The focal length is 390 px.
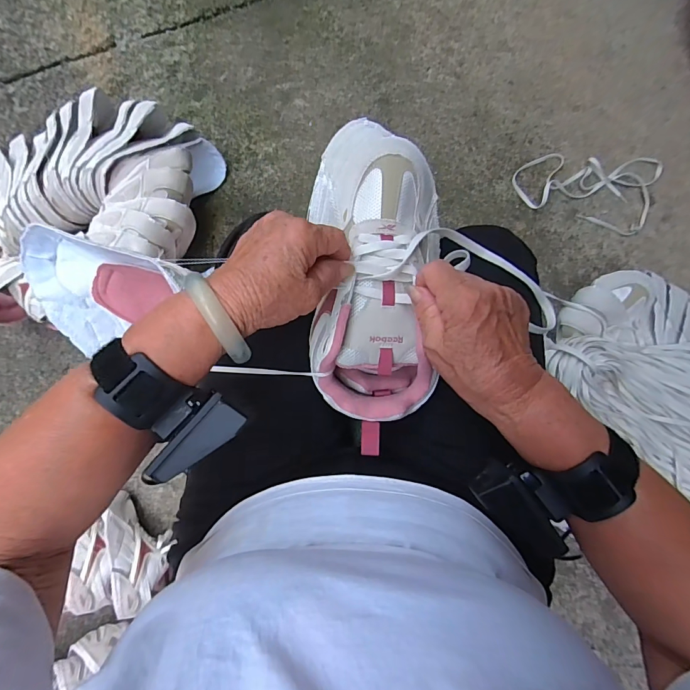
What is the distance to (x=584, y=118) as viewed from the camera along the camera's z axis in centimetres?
80.2

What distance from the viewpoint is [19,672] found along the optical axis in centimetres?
17.8

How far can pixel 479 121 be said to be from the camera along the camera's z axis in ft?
2.663

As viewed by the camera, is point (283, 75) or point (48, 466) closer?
point (48, 466)

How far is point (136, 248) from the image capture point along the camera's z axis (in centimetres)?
68.5

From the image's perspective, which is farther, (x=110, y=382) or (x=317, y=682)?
(x=110, y=382)

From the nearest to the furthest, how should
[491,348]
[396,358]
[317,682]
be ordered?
[317,682]
[491,348]
[396,358]

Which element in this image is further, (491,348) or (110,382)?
(491,348)

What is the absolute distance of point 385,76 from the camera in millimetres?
831

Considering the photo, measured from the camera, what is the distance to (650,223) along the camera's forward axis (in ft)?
2.567

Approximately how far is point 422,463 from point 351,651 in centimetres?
19.2

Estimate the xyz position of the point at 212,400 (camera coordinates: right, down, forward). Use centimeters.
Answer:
(-8.4, 3.5, 24.8)

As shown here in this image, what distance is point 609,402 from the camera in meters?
0.606

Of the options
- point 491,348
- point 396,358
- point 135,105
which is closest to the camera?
point 491,348

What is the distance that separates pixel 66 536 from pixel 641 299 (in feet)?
2.614

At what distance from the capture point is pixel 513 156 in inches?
31.67

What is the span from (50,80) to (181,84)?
303 mm

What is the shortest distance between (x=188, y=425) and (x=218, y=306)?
0.078m

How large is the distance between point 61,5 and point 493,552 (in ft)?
4.397

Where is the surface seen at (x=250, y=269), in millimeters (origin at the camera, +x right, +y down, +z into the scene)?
(-60, -48, 248)

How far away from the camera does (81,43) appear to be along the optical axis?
87.6 centimetres

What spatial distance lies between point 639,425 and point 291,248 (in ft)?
2.119

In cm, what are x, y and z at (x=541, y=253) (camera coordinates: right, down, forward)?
(40.1, -18.8, 79.7)
